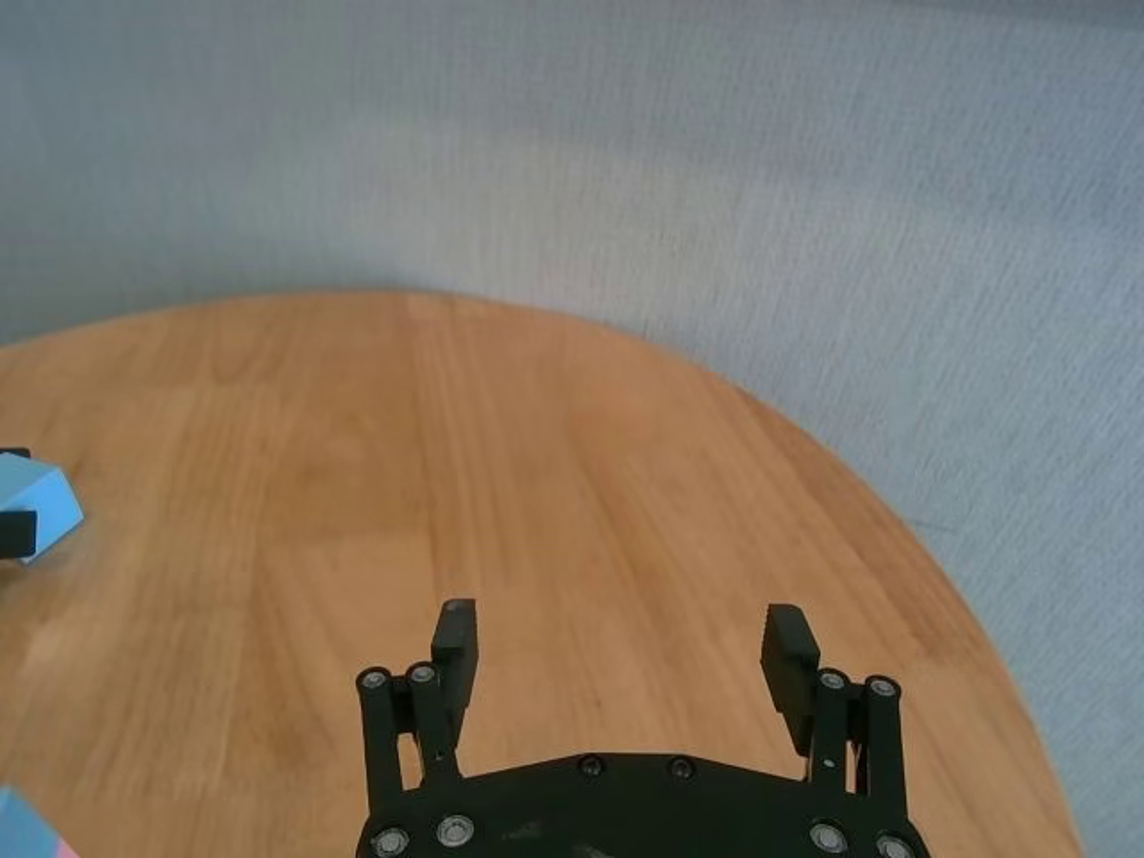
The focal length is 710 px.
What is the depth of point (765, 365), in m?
0.482
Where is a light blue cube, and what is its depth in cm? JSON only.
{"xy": [33, 483], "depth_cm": 28.9}
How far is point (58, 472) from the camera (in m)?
0.300
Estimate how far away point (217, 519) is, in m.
0.324
